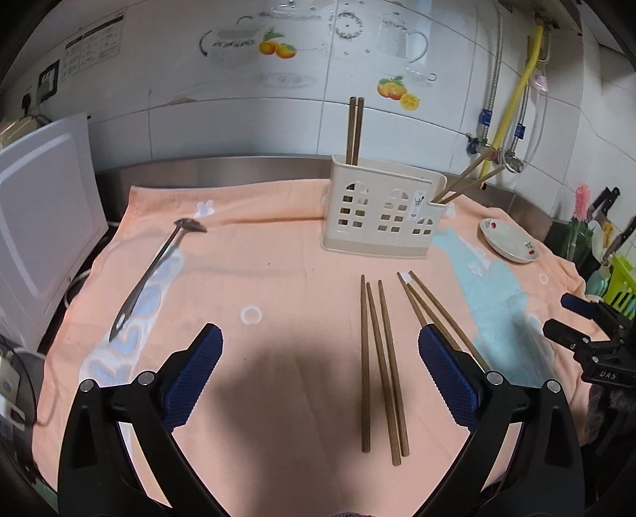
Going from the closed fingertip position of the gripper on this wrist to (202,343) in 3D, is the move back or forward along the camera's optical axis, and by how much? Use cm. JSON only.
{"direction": "back", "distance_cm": 4.3}

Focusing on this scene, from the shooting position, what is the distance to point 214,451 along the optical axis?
0.142m

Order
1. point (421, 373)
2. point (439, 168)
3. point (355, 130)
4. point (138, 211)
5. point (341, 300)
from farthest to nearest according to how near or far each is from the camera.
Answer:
point (439, 168)
point (138, 211)
point (341, 300)
point (355, 130)
point (421, 373)

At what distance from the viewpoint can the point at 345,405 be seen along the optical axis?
0.653ft

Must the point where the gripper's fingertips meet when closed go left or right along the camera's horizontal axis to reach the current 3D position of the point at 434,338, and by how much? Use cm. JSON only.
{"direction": "right", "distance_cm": 4.9}

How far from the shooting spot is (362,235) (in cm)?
37.6

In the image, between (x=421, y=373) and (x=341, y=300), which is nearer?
(x=421, y=373)

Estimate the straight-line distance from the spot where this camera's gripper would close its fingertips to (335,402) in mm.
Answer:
123

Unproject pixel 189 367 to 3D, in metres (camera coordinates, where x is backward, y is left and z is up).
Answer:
(-0.073, 0.048, -0.040)

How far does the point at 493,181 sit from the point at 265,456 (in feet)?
2.578

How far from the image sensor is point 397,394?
0.209 meters

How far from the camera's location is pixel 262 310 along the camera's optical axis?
0.916 ft

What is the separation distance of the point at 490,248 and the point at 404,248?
0.914ft

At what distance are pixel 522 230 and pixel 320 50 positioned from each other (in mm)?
666

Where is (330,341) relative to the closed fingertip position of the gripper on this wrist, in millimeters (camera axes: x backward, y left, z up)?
(-127, -11, -57)

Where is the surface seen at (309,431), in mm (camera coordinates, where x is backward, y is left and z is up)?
(-174, 10, -152)

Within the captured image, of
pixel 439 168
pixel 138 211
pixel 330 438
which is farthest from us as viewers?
pixel 439 168

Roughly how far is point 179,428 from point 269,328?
0.490ft

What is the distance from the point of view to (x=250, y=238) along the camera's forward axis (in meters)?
0.389

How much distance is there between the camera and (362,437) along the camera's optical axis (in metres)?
0.172

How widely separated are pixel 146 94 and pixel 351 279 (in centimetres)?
49.0

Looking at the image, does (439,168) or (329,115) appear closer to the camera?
(329,115)

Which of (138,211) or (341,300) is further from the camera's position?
(138,211)

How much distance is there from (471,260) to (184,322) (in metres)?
0.503

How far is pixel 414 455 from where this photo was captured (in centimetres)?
15.6

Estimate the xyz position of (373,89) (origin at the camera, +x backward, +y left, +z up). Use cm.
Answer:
(-37.8, -10.1, 31.7)

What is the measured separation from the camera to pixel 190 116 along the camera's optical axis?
1.118ft
